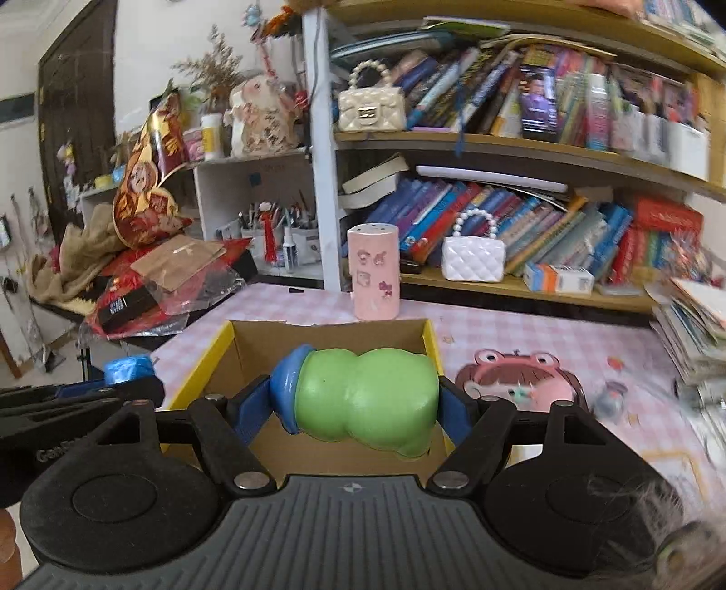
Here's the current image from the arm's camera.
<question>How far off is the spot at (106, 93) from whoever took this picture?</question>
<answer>around 1.085 meters</answer>
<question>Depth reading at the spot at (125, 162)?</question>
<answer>around 1.073 meters</answer>
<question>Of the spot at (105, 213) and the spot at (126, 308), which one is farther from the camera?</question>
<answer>the spot at (105, 213)</answer>
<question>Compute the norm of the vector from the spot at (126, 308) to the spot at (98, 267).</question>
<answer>around 0.415 meters</answer>
